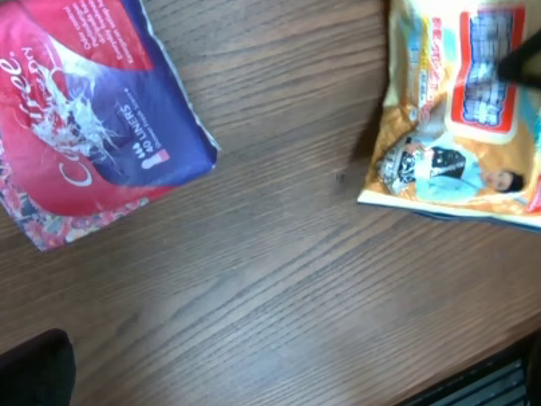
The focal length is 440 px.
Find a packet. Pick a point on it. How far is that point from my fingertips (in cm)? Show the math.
Where the fingertips would meet: pixel (288, 355), depth ≈ 9.5 cm
Packet: pixel (46, 79), depth ≈ 22.9 cm
Forward = object depth - fingertip depth = 22.9 - 9.5 = 13.4 cm
Right of the fingertips ≈ -13.0 cm
Down from the fingertips ≈ -9.8 cm
Total distance = sqrt(forward^2 + right^2 + down^2) = sqrt(13.4^2 + (-13.0)^2 + (-9.8)^2) = 21.1 cm
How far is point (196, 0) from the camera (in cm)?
29.2
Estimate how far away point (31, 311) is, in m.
0.316
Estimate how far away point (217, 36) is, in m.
0.301
